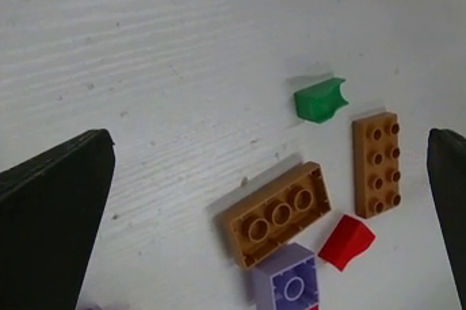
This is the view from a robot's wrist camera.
lateral correction for the red lego @ (351, 238): right
end effector lateral offset to the dark green lego @ (317, 102): right: 2.3 centimeters
sideways move to the purple lego @ (285, 278): right: 0.5 centimeters
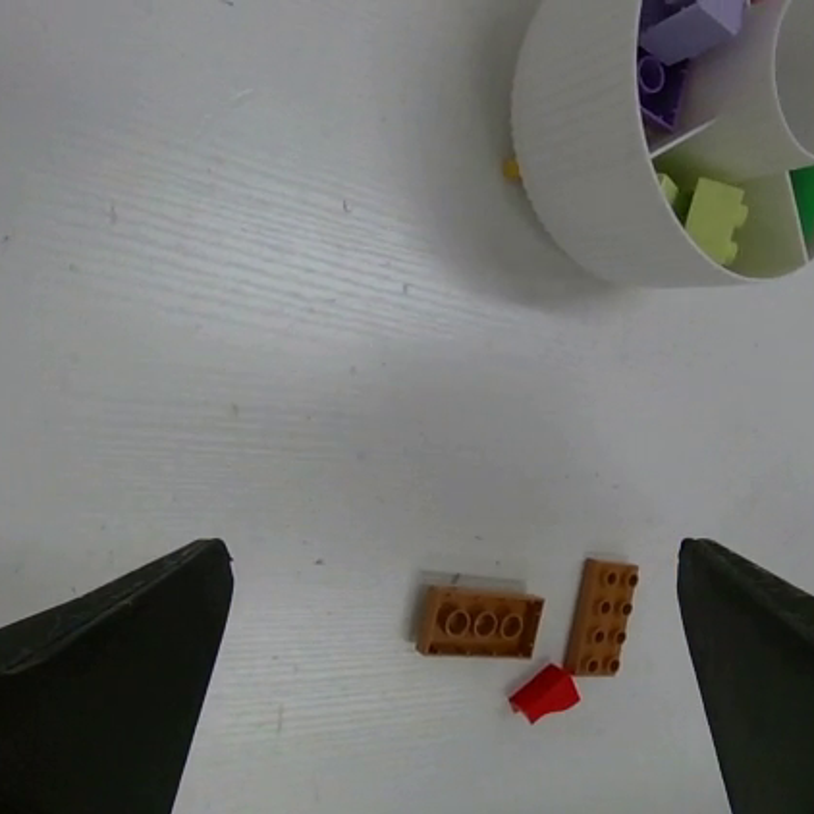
lateral correction for the purple brick @ (697, 27): right
end effector lateral offset to the green lego @ (718, 213): right: 10.3 centimeters
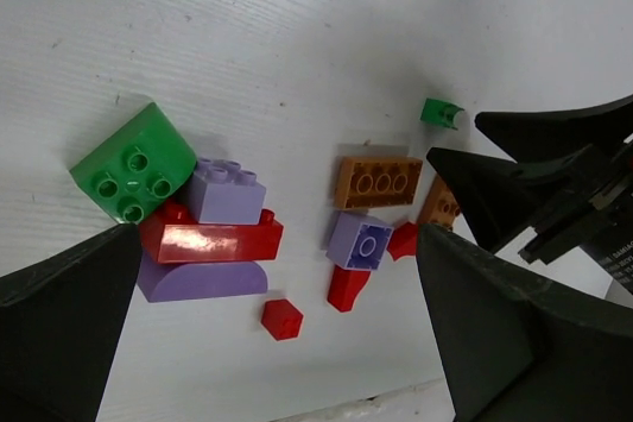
lateral correction for the purple lego @ (359, 240): right
end effector lateral offset to the green brick @ (145, 161): left: 5.5 centimeters
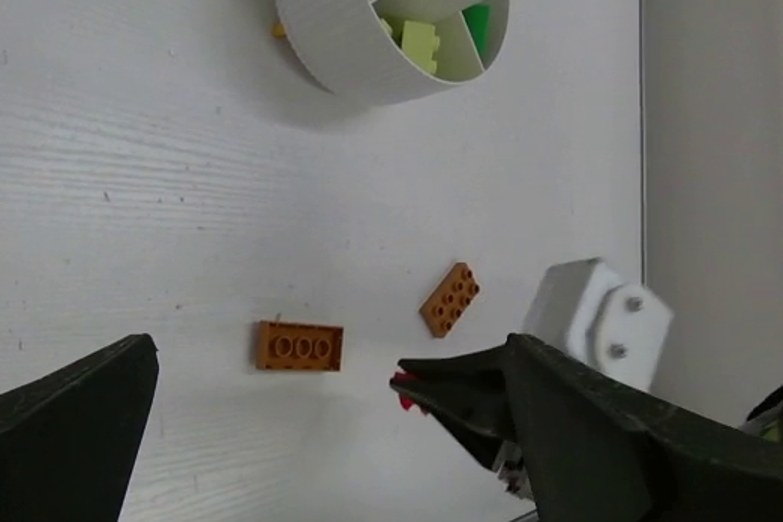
lateral correction for the green lego @ (480, 12): right
